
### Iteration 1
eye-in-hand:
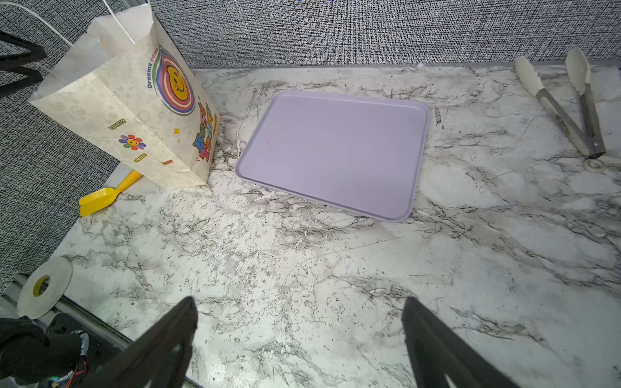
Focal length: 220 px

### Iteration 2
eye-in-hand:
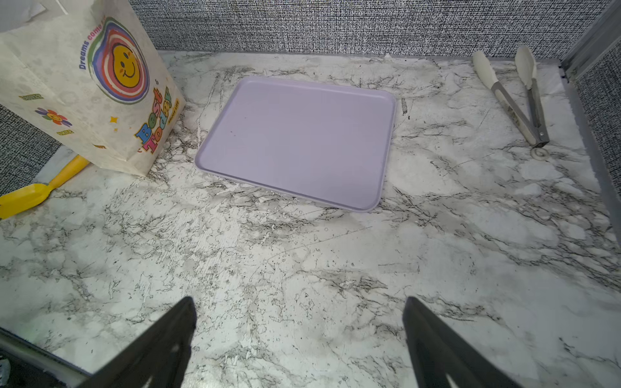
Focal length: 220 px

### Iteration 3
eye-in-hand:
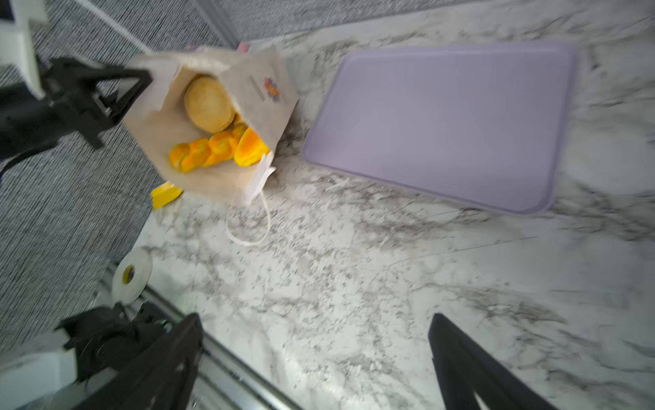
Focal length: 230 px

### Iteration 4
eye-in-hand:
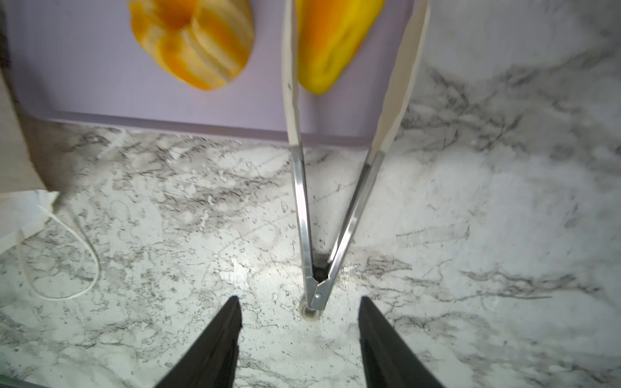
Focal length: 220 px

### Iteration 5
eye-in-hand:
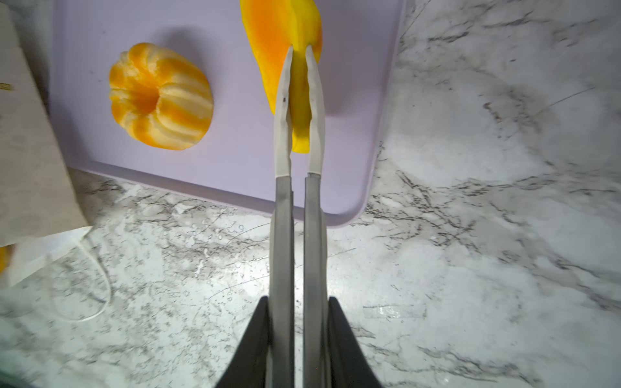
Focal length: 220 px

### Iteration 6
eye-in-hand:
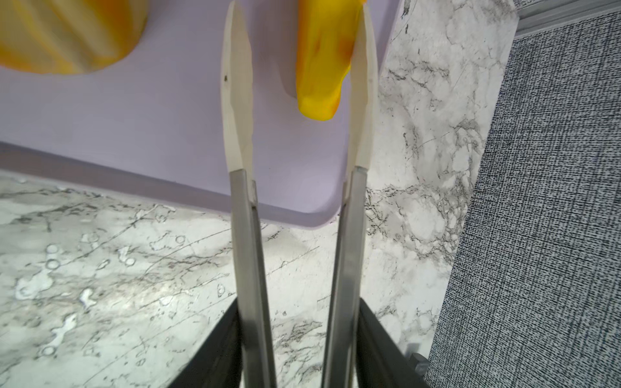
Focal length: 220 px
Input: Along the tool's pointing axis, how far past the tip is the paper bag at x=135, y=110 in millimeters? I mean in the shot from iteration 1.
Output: 316 mm
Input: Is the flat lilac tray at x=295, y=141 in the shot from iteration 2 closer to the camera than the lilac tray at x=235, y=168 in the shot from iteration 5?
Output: no
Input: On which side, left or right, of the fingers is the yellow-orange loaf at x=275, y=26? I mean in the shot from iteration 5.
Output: left
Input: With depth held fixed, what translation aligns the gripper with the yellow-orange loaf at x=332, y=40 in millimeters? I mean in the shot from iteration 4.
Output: 23 mm to the right; 104 mm up
